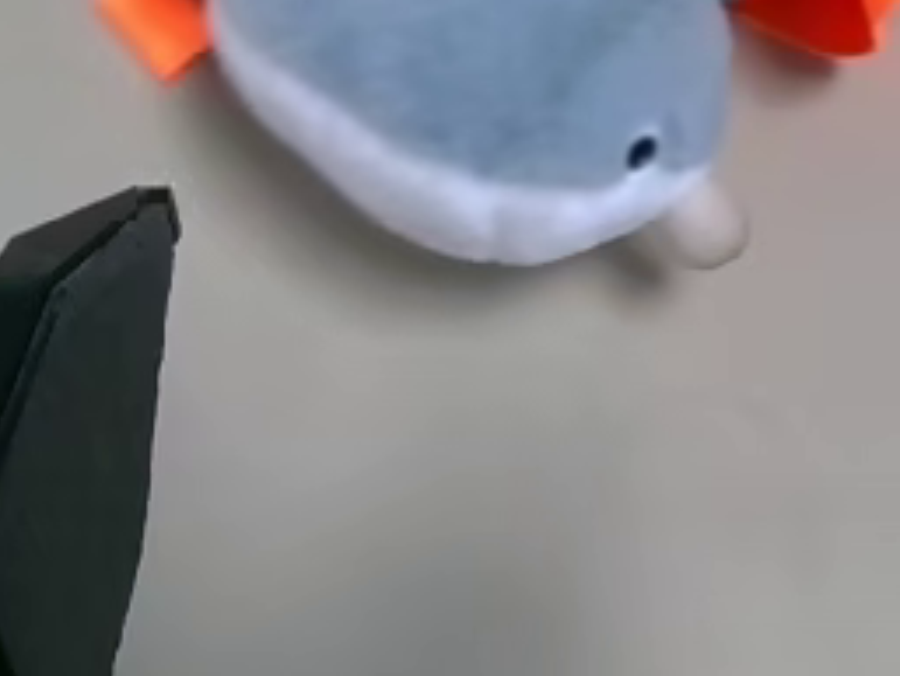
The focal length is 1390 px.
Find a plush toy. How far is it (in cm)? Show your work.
Position in the image: (485, 50)
Edges: (218, 63), (726, 63)
Size in the image = 726 - 218 = 508 px
Physical size ~ 8.2 cm
Depth = focal length * physical size / size in the image = 1390 * 8.2 / 508 = 22.4 cm
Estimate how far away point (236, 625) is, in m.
0.210
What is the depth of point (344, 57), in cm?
21.3
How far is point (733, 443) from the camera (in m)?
0.239
